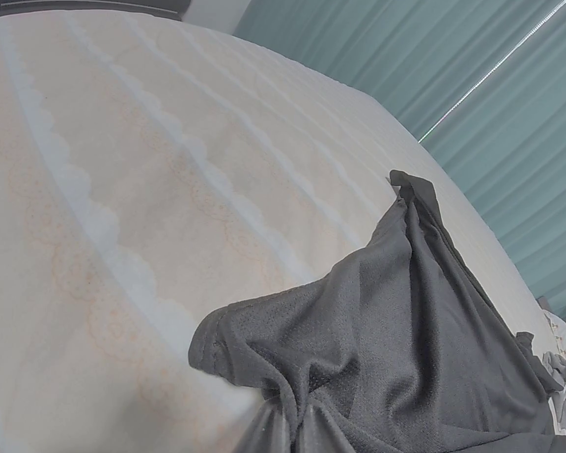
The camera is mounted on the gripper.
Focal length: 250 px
Compare the depth of the spot at pixel x=458, y=367 and the spot at pixel x=207, y=428. Which is farther?
the spot at pixel x=458, y=367
Compare the depth of the spot at pixel x=370, y=162 and the spot at pixel x=397, y=77. Which is farther?
the spot at pixel x=397, y=77
Compare the depth of the spot at pixel x=370, y=210 and the spot at pixel x=128, y=146. Which is farther?
the spot at pixel x=370, y=210
The spot at pixel x=422, y=104 — depth? Measure in millimetres.
approx. 1344 millimeters
Taking depth into account, what's the distance between the spot at pixel x=422, y=104 and the spot at pixel x=207, y=428? Measure in millimetres.
approx. 1730 millimeters
